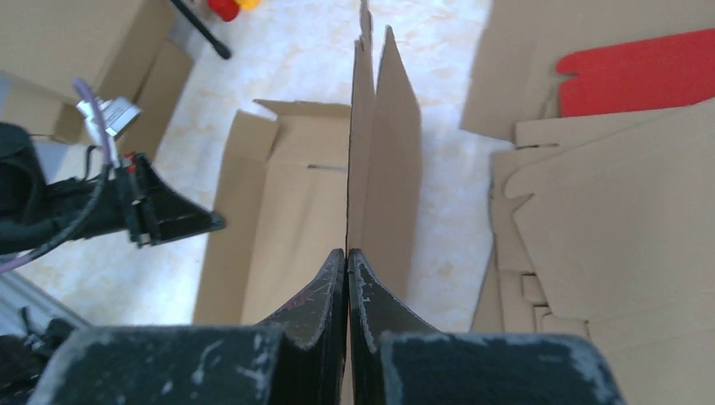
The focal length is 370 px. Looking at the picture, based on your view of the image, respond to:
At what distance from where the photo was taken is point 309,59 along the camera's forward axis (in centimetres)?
52.0

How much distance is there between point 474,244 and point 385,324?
0.35 m

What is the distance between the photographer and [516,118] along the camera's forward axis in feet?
1.35

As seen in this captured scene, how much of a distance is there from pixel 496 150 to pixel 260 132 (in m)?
0.29

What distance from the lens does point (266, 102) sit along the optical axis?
1.626ft

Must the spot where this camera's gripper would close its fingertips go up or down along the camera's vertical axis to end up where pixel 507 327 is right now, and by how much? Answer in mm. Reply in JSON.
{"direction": "down", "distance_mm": 105}

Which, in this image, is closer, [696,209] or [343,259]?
[343,259]

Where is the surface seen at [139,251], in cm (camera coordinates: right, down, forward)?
(-33.0, 7.1, 54.6)

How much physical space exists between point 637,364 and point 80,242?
757 mm

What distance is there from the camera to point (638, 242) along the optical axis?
1.118ft

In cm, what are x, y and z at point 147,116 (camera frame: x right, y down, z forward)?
(-31.4, -13.3, 54.1)

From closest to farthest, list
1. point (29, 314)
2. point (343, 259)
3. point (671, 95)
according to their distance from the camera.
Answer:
point (343, 259) → point (671, 95) → point (29, 314)

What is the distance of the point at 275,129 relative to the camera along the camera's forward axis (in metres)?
0.49

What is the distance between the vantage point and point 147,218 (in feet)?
1.25

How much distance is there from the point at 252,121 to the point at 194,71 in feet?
0.67

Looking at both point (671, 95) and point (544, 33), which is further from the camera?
point (544, 33)

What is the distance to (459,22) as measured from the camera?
46.2cm

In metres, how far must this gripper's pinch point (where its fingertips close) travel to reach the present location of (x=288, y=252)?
0.34

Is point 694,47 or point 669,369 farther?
point 694,47

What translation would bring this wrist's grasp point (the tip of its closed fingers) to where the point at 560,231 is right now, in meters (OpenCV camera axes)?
(0.206, 0.006, 0.212)

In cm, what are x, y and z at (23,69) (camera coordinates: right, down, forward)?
(-43.0, -17.4, 46.4)

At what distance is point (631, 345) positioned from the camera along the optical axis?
12.98 inches

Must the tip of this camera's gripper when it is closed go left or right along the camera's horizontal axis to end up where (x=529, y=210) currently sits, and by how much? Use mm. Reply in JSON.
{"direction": "right", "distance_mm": 179}

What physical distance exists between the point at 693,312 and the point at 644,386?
7.9 cm

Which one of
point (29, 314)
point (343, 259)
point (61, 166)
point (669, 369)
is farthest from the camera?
point (61, 166)

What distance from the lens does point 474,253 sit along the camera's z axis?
403 millimetres

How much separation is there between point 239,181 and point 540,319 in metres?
0.38
